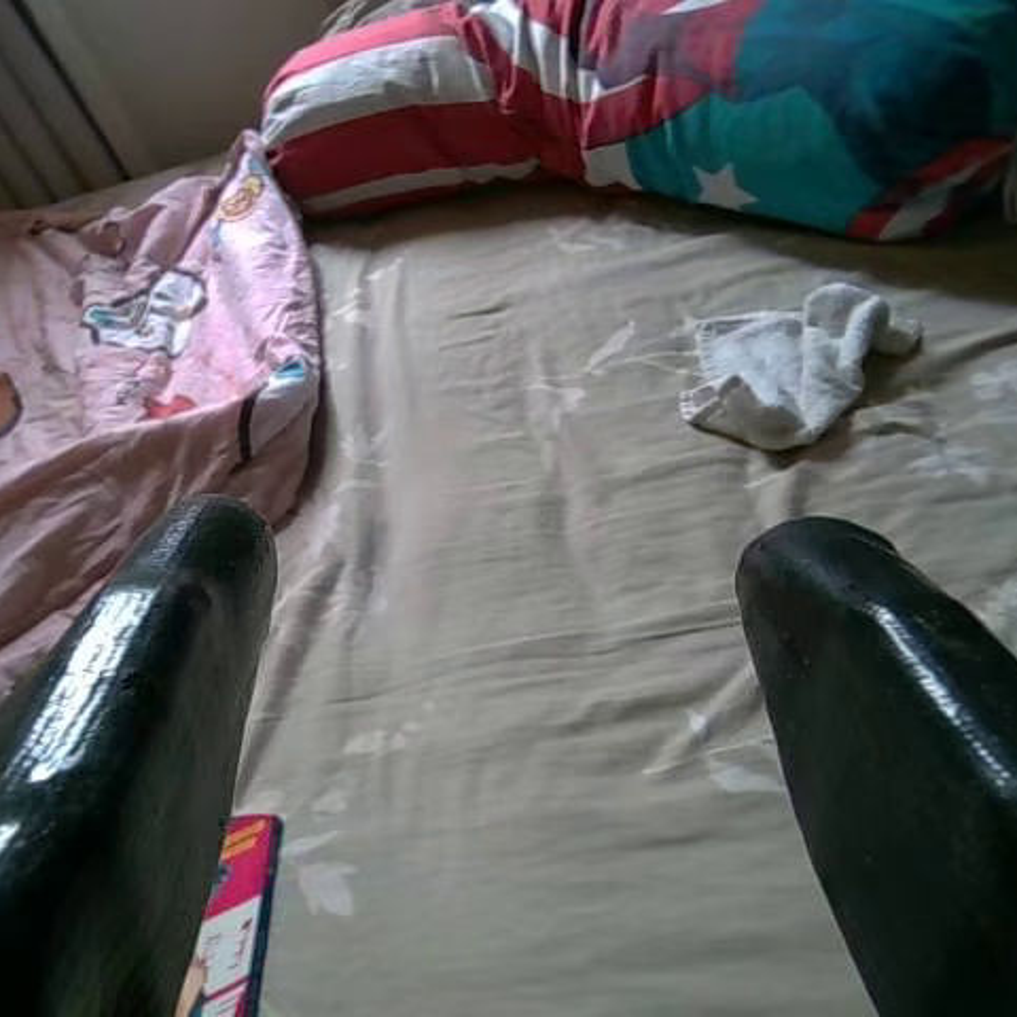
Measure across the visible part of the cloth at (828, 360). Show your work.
Physical size: about 19.1 cm
Opposite edges: (680, 403), (921, 334)
Size in the image = sqrt((921 - 680)^2 + (403 - 334)^2) = 251 px
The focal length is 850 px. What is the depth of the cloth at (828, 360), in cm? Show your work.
Distance = focal length * physical size / size in the image = 850 * 19.1 / 251 = 64.7 cm
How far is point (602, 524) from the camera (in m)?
0.631
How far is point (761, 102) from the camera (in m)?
0.713
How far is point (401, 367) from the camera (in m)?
0.830
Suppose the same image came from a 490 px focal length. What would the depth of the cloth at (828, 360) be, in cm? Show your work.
Distance = focal length * physical size / size in the image = 490 * 19.1 / 251 = 37.3 cm
